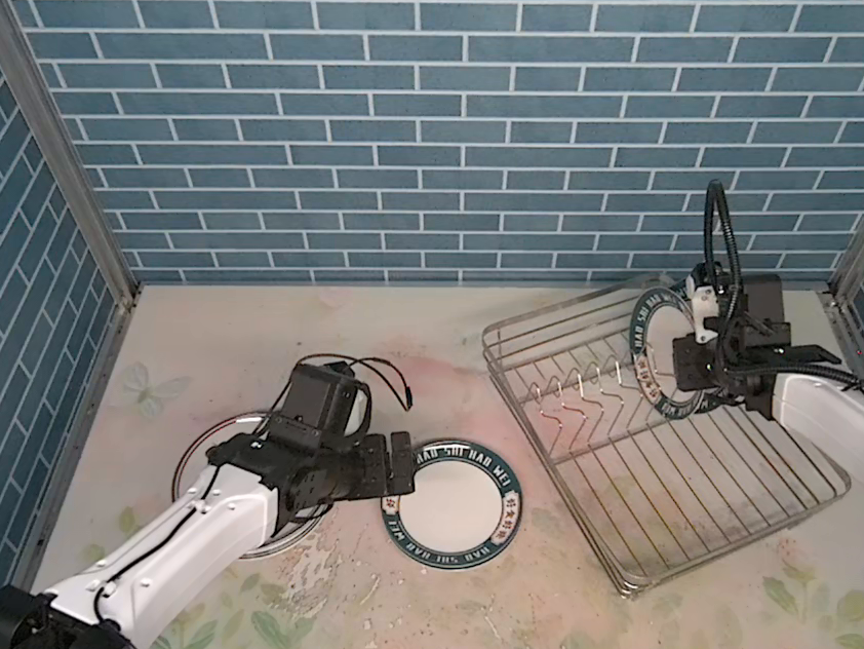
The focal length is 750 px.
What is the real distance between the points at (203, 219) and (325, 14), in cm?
39.7
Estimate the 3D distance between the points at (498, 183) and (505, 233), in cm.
9.5
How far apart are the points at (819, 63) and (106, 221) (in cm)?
104.1
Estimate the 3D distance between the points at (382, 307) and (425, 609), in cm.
50.9
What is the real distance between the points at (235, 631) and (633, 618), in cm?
46.7
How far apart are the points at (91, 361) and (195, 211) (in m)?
0.290
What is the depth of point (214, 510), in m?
0.554
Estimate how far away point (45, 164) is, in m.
1.046
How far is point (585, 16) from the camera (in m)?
0.929
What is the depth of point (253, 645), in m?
0.872
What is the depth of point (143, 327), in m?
1.194
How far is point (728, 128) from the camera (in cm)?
105.2
